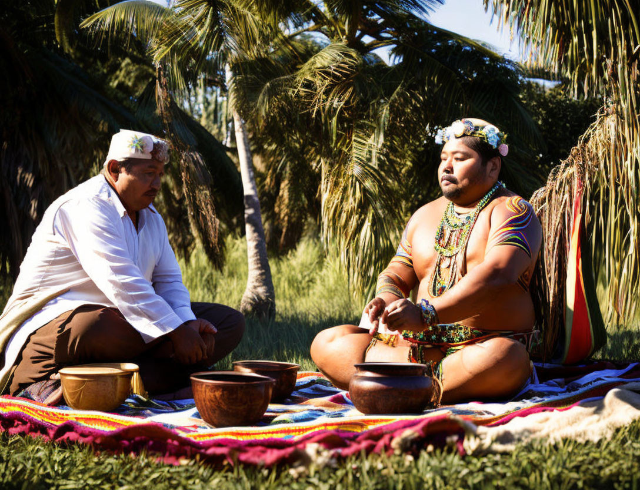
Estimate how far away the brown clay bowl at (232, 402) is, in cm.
272.9
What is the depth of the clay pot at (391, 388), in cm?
281.2
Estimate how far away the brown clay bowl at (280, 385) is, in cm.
342.2
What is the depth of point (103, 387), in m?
3.04
